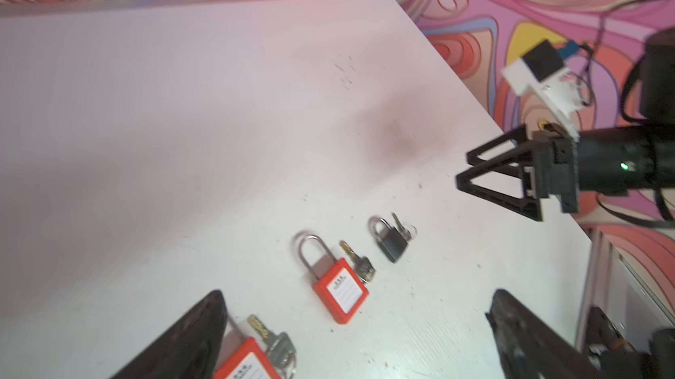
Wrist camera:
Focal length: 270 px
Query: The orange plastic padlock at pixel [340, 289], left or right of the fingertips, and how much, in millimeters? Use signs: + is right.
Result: -15
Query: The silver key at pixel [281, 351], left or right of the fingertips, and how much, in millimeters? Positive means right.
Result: -67
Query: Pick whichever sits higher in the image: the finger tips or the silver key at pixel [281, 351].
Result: The finger tips
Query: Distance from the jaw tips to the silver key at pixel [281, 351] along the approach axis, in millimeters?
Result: 82
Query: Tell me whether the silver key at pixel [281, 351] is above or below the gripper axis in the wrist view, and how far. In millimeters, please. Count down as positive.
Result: 170
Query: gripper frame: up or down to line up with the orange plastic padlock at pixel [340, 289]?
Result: down
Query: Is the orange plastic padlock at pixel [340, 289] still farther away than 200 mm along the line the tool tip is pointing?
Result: No
